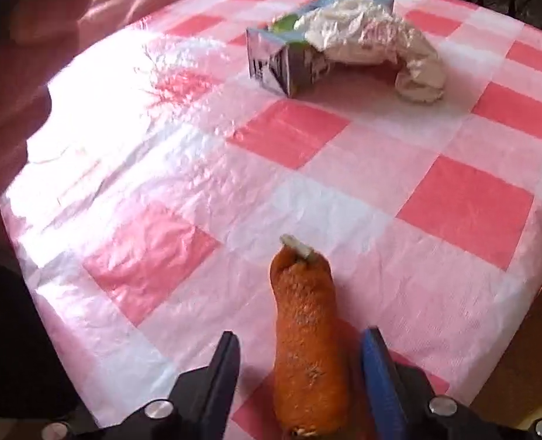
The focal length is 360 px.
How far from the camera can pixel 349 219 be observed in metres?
0.158

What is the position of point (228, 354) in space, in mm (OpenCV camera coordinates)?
(-13, 41, 103)

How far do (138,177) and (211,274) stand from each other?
0.089 metres

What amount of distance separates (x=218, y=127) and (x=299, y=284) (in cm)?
13.9

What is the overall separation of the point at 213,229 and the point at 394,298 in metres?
0.088

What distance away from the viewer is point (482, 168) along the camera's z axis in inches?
6.46

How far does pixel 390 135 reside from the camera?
192 millimetres

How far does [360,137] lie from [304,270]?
0.103m

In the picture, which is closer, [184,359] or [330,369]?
[330,369]

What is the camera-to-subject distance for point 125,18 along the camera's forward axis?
412mm

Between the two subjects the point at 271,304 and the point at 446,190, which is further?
the point at 446,190

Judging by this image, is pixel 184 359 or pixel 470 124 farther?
pixel 470 124

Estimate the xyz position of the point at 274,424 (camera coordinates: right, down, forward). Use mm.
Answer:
(0, 68, 107)

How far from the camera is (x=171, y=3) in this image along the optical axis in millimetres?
434

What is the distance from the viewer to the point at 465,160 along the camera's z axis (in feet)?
0.557

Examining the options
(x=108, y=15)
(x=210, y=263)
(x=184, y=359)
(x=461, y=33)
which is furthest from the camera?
(x=108, y=15)

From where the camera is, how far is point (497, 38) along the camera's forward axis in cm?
25.9

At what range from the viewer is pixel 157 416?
7.2 centimetres

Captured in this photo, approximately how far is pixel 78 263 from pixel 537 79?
344mm

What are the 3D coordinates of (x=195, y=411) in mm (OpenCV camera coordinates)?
(-19, 45, 76)

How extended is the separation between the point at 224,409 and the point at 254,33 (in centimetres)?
21.8

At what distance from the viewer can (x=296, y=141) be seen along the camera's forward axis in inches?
7.88

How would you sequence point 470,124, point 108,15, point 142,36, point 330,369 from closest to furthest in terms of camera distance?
1. point 330,369
2. point 470,124
3. point 142,36
4. point 108,15
